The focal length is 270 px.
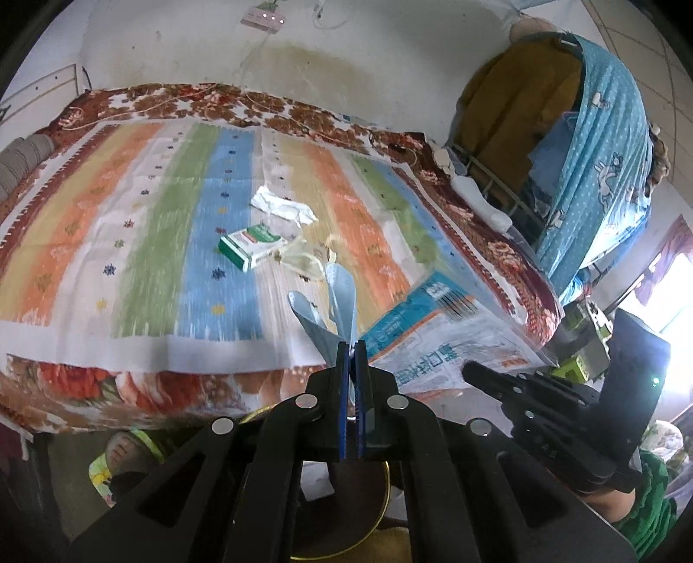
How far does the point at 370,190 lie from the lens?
2.654 feet

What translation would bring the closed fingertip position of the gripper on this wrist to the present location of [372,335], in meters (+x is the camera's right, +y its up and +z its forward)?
(0.019, -0.009, 0.102)

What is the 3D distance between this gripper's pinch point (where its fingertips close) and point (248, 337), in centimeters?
24.2

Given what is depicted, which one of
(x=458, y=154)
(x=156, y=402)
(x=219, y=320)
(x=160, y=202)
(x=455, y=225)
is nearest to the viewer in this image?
(x=156, y=402)

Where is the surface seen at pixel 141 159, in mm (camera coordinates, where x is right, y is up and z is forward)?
(-538, 327, 466)

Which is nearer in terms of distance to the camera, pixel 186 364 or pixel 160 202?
pixel 186 364

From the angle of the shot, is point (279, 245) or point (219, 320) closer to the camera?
point (219, 320)

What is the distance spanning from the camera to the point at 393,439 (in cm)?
6.7

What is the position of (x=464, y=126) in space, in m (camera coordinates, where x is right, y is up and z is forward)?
(0.644, 0.907, 1.212)

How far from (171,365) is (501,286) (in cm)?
82.0

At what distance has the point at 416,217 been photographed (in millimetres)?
803

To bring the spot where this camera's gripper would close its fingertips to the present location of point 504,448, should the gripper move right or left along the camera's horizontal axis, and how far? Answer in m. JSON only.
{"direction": "right", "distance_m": 0.042}

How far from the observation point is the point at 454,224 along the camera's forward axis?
917 millimetres

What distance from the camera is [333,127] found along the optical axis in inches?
41.10

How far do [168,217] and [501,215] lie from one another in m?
1.20

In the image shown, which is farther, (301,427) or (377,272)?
(377,272)

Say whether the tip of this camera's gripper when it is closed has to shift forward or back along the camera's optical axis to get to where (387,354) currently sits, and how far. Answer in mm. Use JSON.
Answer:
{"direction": "forward", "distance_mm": 88}

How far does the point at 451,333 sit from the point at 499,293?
61.3 cm

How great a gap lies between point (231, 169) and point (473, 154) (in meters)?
1.26

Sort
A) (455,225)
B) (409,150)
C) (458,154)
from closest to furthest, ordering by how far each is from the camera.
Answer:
(455,225), (409,150), (458,154)

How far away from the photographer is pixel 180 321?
295mm

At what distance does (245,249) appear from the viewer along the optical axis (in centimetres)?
39.6

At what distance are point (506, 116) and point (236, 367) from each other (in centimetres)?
147.2

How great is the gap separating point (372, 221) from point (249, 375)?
0.49m

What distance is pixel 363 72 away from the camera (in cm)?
97.4

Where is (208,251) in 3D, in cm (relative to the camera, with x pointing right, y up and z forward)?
(-23.4, 5.6, 39.0)

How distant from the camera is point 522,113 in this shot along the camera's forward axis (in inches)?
33.97
